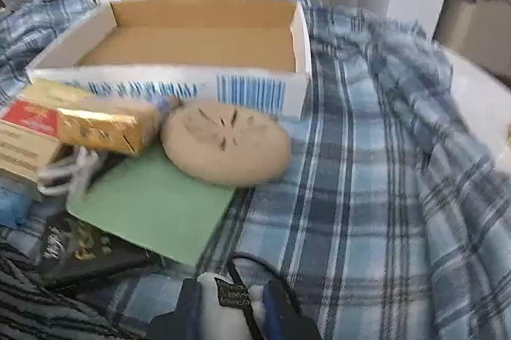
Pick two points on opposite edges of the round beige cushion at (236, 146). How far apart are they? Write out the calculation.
Real size ~ 7.6 cm
Endpoints: (162, 131), (289, 158)
Apparent size = sqrt((289 - 162)**2 + (158 - 131)**2) = 130 px
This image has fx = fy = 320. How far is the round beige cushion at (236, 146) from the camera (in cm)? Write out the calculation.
Distance from the camera = focal length * real size / apparent size = 320 * 7.6 / 130 = 18.7 cm
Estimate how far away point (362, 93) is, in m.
0.254
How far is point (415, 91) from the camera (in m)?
0.212
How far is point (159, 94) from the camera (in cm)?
22.9
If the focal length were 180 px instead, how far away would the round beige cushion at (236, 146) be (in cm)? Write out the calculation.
Distance from the camera = focal length * real size / apparent size = 180 * 7.6 / 130 = 10.5 cm
